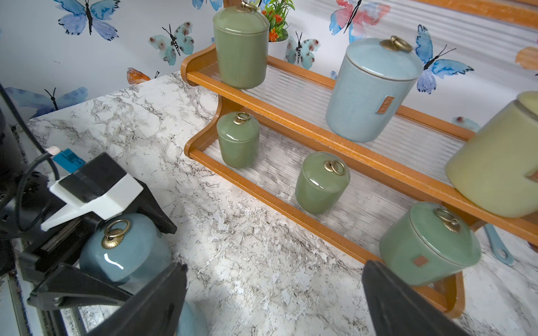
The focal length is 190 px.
**Does the blue canister seen at 380,72 measure wider than 100 mm across? (yes/no)**
no

**Report the depth value at the blue canister seen at 380,72. Give it in mm. Reply in plain English.**
The blue canister seen at 380,72 appears at a camera distance of 181 mm.

